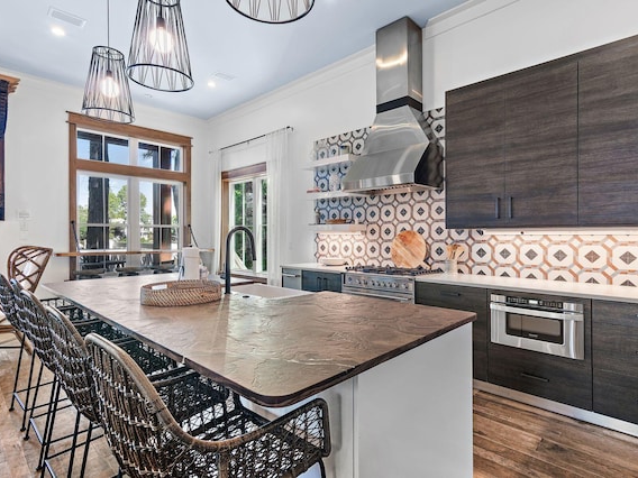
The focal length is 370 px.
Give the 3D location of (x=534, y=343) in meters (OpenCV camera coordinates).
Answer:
(1.46, 0.71, 2.45)

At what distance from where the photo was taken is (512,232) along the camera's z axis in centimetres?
303

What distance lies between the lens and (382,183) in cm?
336

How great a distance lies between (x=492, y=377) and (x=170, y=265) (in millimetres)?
4906

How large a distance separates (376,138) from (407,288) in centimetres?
156

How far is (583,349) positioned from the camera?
2.24 metres

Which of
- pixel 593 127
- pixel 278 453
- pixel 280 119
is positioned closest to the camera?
pixel 278 453

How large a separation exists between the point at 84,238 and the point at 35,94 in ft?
6.38

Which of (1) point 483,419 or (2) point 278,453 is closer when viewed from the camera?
(2) point 278,453

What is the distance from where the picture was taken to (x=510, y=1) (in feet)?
9.97

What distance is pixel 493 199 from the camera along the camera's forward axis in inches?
112

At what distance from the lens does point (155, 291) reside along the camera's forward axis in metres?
1.93

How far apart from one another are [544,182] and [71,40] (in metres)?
4.72

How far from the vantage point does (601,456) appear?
194 cm

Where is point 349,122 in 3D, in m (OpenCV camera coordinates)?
(0.37, -1.36, 4.32)

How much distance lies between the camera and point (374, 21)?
3.52 metres

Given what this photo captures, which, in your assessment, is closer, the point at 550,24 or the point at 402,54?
the point at 550,24

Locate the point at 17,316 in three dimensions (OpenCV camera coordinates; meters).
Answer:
(-1.86, 0.48, 2.36)

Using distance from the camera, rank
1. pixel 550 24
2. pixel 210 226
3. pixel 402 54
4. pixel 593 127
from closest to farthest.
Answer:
pixel 593 127 < pixel 550 24 < pixel 402 54 < pixel 210 226

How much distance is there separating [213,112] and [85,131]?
6.11ft

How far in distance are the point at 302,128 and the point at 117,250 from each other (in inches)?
126

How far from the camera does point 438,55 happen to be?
3520mm
